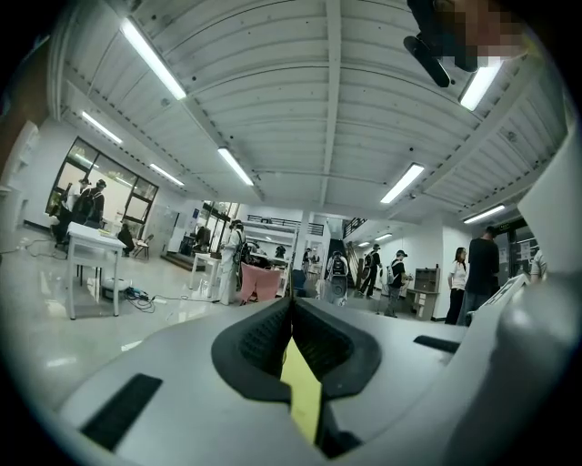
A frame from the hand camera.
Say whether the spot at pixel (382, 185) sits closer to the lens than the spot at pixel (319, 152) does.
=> no
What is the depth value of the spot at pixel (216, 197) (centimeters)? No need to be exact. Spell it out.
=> four hundred seventy-five centimetres
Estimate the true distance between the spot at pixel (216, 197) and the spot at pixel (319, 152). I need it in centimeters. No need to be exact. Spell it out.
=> four hundred eight centimetres
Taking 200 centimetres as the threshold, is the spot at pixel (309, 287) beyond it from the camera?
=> yes
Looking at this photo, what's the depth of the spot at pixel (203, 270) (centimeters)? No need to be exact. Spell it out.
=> four hundred forty-four centimetres
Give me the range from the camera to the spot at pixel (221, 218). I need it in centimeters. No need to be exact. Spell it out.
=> five hundred twelve centimetres
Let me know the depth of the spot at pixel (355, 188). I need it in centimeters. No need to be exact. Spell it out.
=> three hundred twenty-three centimetres
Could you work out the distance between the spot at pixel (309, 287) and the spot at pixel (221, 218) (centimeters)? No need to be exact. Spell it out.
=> four hundred twelve centimetres
